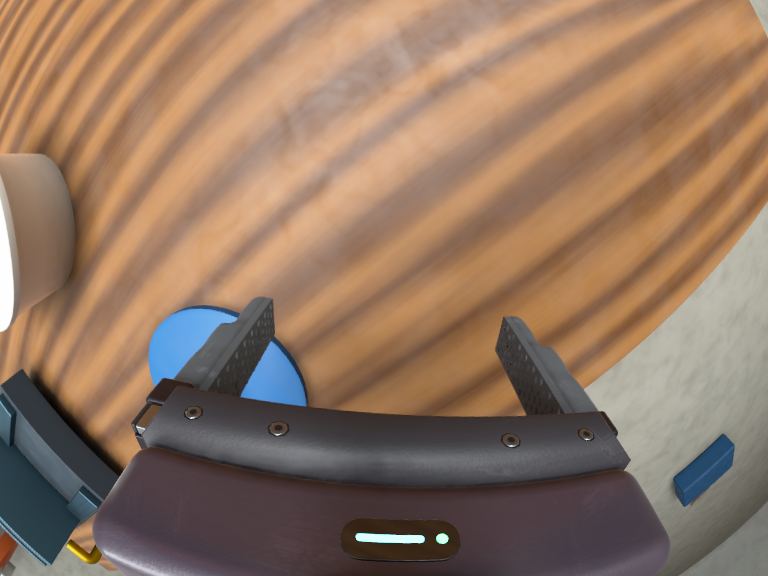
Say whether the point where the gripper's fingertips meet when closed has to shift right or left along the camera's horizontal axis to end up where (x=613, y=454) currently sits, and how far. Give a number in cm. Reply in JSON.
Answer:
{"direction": "right", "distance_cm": 5.1}

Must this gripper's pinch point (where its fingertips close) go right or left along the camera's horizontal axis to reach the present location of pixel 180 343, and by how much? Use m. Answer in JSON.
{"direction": "left", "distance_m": 0.179}

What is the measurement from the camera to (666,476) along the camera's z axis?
1.629 m

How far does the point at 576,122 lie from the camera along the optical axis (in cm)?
20.6

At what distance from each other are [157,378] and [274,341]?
141 millimetres

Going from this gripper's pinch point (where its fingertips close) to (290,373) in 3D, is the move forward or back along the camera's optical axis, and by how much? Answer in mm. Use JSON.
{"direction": "forward", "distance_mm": 104}

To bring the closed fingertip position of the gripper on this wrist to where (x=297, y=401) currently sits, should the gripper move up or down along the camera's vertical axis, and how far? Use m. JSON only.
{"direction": "down", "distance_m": 0.079}

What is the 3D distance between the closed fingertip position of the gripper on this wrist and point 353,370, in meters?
0.127

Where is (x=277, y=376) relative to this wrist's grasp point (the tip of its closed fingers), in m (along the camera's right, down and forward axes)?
(-0.090, 0.055, 0.105)

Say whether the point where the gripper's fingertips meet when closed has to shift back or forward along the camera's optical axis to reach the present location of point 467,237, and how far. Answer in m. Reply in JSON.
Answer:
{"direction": "forward", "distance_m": 0.075}

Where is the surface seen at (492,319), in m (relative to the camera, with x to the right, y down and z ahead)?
(0.085, 0.025, 0.259)

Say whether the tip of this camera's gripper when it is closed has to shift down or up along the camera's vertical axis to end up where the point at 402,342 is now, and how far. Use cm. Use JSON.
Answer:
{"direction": "down", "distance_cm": 2.5}

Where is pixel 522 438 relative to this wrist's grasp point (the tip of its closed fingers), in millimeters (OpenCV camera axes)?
(29, 16, -95)

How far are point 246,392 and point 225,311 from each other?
0.246ft

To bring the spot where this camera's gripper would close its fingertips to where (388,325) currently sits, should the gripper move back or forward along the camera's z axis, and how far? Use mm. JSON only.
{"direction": "forward", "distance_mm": 99}

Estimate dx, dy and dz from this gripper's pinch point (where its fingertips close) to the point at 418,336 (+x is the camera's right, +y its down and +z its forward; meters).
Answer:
(0.025, 0.020, 0.102)

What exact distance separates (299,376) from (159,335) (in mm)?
135

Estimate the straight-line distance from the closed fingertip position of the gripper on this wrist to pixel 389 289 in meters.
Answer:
0.091

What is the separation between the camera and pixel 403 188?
22.7 centimetres

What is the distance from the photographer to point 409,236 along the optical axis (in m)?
0.239
